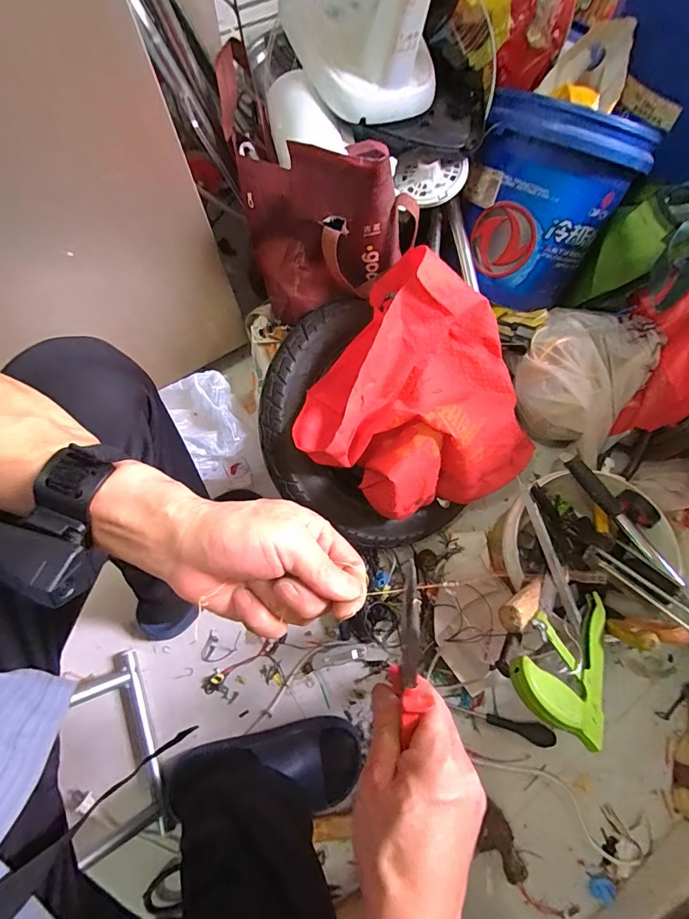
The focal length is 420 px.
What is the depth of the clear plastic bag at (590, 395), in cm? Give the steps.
Edge pixels: (623, 315), (544, 444)
Real size ~ 26.1 cm
Size in the image = sqrt((623 - 544)**2 + (444 - 315)**2) = 151 px
Distance from the camera = focal length * real size / size in the image = 420 * 26.1 / 151 = 72.6 cm
